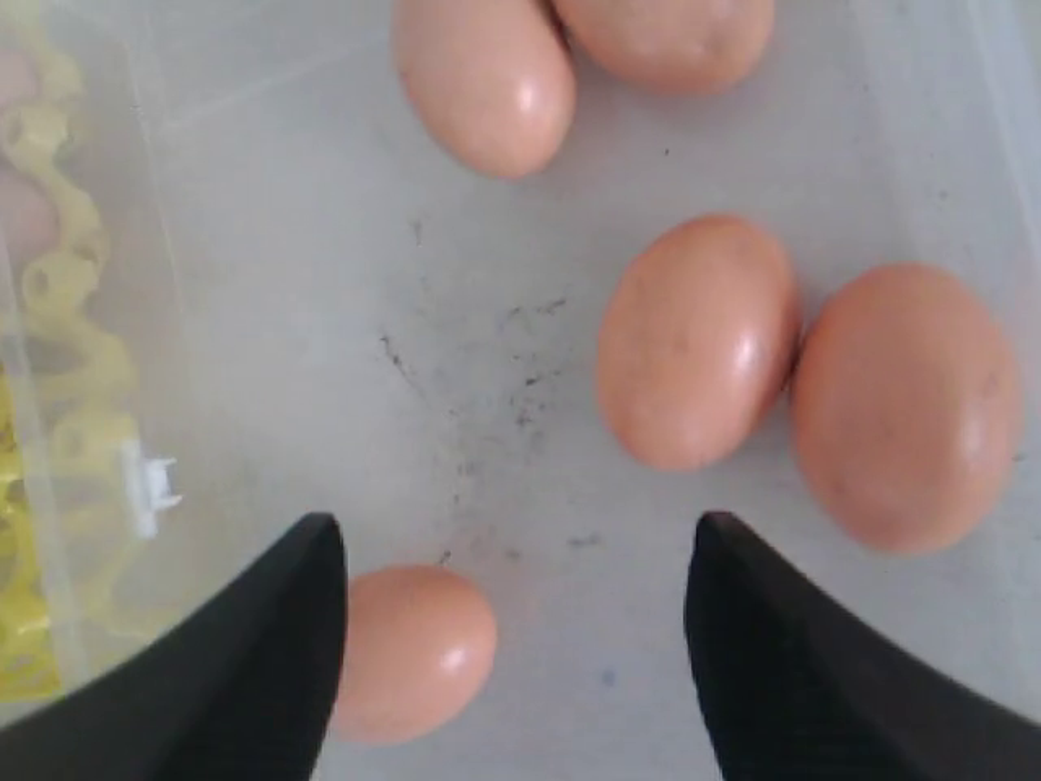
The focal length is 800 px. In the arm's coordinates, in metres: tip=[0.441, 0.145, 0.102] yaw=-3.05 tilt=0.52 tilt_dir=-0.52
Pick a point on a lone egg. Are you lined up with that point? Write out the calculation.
Lone egg: at (417, 648)
Spot straight below the gripper: (643, 479)
Offset right in the picture ≈ -0.048 m
Offset up in the picture ≈ -0.042 m
Picture right, in the arm's axes = (cos(yaw), sin(yaw)) = (cos(-3.05), sin(-3.05)) = (-0.996, -0.091)
Picture up, in the arm's axes = (-sin(yaw), cos(yaw)) = (0.091, -0.996)
Move = offset right * picture right + offset up * picture up = -0.048 * (-0.996, -0.091) + (-0.042) * (0.091, -0.996) = (0.044, 0.046) m
New position = tip + move = (0.441, 0.145) + (0.044, 0.046) = (0.485, 0.191) m
Length of the move = sqrt(0.044^2 + 0.046^2) = 0.064 m
Lined up (within 0.02 m)? 0.064 >= 0.02, so no
